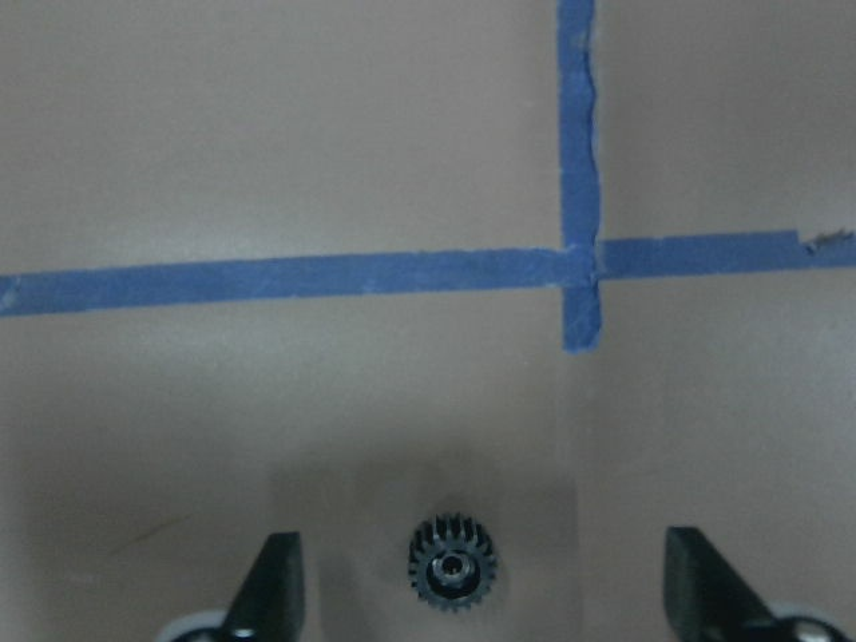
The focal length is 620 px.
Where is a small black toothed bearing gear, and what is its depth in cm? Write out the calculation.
Pixel: (452, 561)
Edges: (452, 515), (452, 610)
Apparent span = 610 - 515 = 95 px
Real span ≈ 2.3 cm
Depth = focal length · real span / apparent span = 620 · 2.3 / 95 = 15.0 cm
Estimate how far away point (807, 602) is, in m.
0.17
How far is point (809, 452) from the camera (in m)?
0.16
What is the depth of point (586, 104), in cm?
14.9
